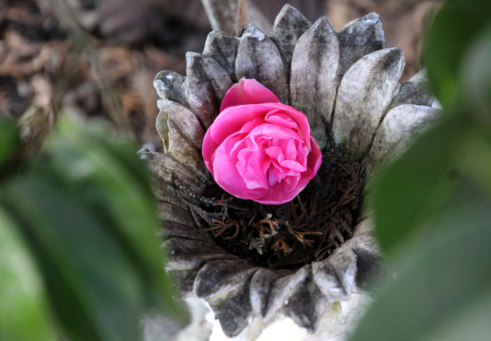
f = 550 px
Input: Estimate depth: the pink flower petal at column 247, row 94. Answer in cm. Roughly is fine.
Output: Approximately 35 cm.
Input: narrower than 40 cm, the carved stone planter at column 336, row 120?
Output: yes
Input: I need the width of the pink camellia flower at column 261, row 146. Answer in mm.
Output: Somewhere near 77 mm.
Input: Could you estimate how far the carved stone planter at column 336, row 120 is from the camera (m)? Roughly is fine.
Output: The carved stone planter at column 336, row 120 sits about 0.38 m away.
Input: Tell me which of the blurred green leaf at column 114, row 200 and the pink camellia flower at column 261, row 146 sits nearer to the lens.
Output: Looks like the blurred green leaf.
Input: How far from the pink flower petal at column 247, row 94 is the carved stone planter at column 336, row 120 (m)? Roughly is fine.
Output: Roughly 0.07 m.
